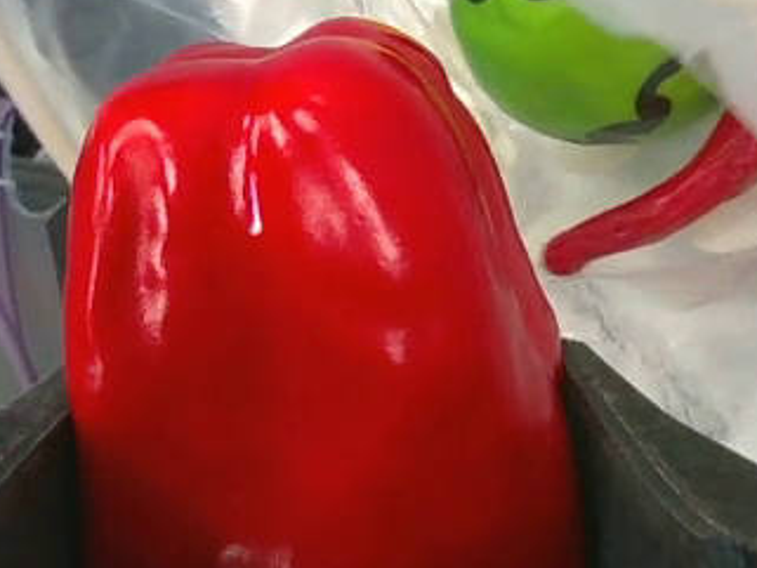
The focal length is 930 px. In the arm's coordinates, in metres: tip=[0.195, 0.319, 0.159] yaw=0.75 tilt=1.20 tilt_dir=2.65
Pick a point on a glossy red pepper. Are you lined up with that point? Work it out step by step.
Glossy red pepper: at (317, 375)
Where the gripper would land if lowered vertically: (345, 360)
Gap right in the image ~ 0.029 m (as if seen from straight overhead; perspective puts the point's pixel left of the landing spot)
Gap up in the image ~ -0.005 m
Image right, in the arm's axes = (cos(yaw), sin(yaw)) = (cos(0.75), sin(0.75)) = (0.732, 0.682)
Image up, in the arm's axes = (-sin(yaw), cos(yaw)) = (-0.682, 0.732)
Move = gap right * image right + gap up * image up = 0.029 * (0.732, 0.682) + (-0.005) * (-0.682, 0.732) = (0.025, 0.016) m
Goal = tip + move = (0.195, 0.319) + (0.025, 0.016) = (0.220, 0.335) m
Distance to move = sqrt(0.025**2 + 0.016**2) = 0.030 m
Lined up (within 0.02 m)? 0.030 >= 0.02, so no
